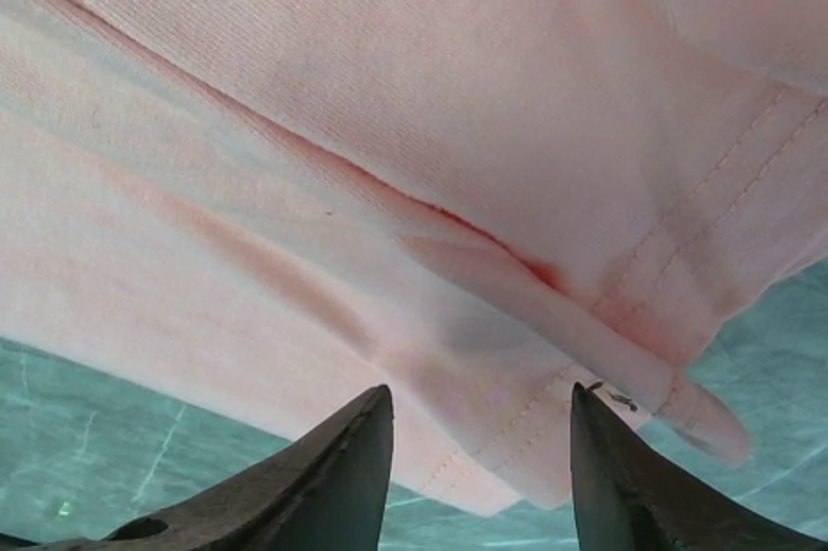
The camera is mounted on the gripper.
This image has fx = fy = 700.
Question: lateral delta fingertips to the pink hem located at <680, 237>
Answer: Right by 3.7 cm.

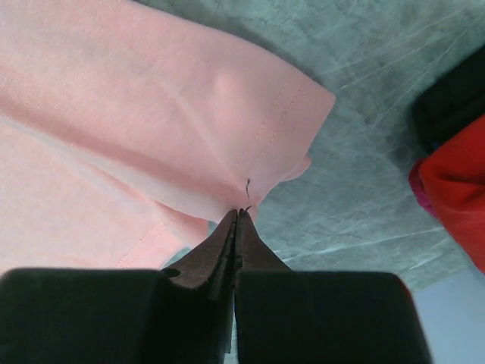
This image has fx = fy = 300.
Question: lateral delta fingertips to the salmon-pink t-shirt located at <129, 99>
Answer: Left by 4.2 cm.

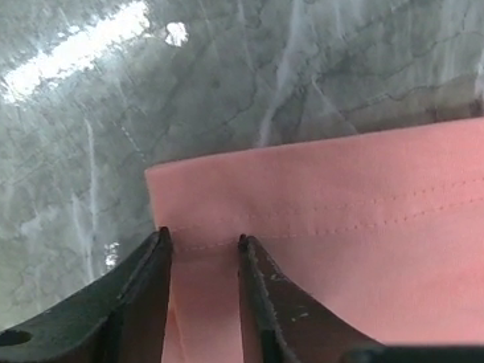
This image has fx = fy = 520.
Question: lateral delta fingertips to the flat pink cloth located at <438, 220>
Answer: Right by 6.7 cm.

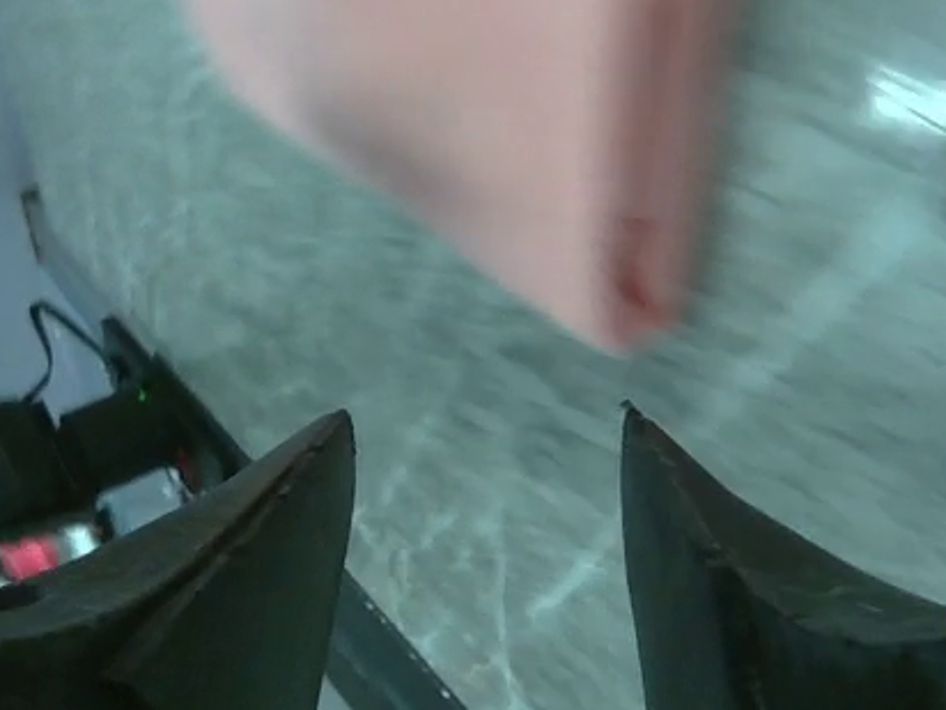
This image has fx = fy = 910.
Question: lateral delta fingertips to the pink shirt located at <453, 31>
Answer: Left by 1.1 cm.

